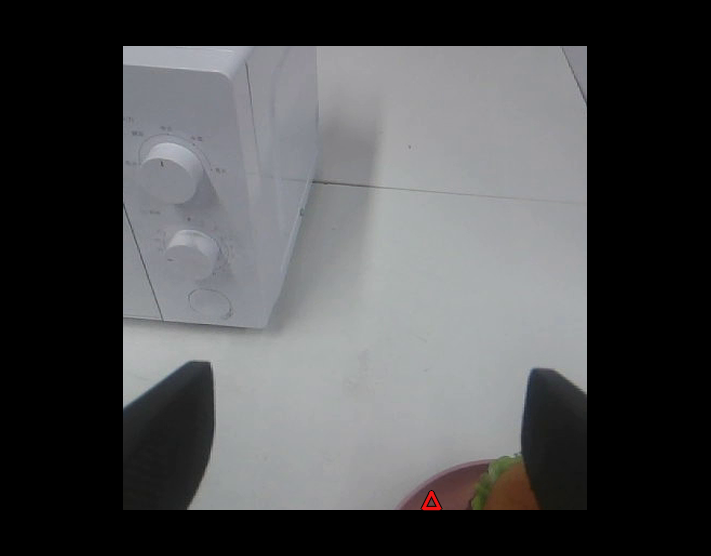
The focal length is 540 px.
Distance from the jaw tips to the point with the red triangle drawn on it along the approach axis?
18.5 cm
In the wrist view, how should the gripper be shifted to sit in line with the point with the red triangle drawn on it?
4.2 cm to the right / 21.0 cm down
